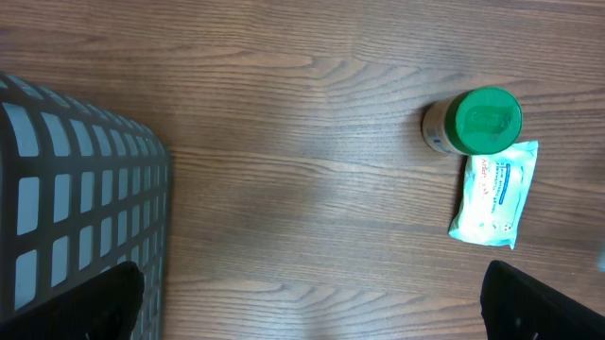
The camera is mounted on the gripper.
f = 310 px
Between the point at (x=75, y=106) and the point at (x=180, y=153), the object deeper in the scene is the point at (x=180, y=153).
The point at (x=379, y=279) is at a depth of 15.4 in.
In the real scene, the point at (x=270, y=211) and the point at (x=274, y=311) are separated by 5.1 in, point to point.
